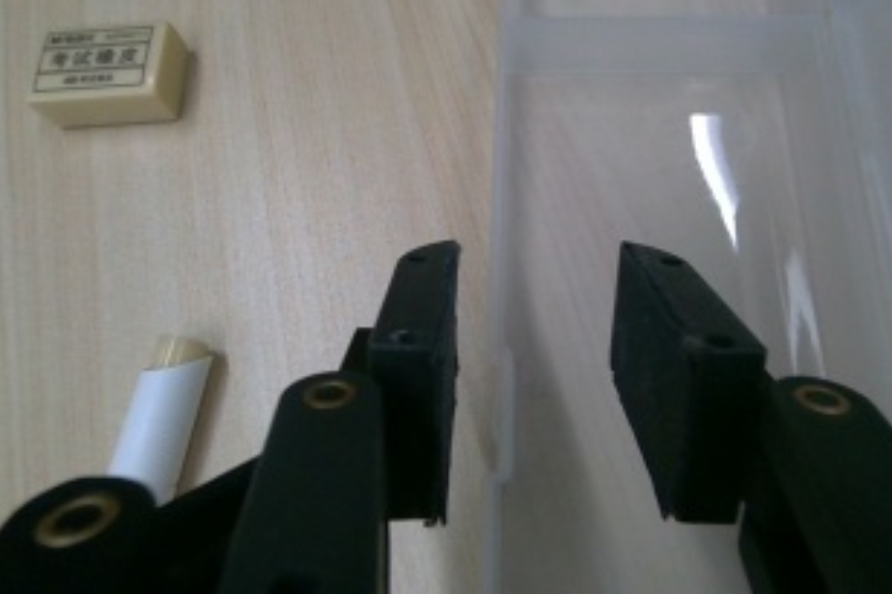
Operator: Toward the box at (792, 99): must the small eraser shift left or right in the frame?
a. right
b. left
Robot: a. right
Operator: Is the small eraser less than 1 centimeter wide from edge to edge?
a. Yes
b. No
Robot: b. No
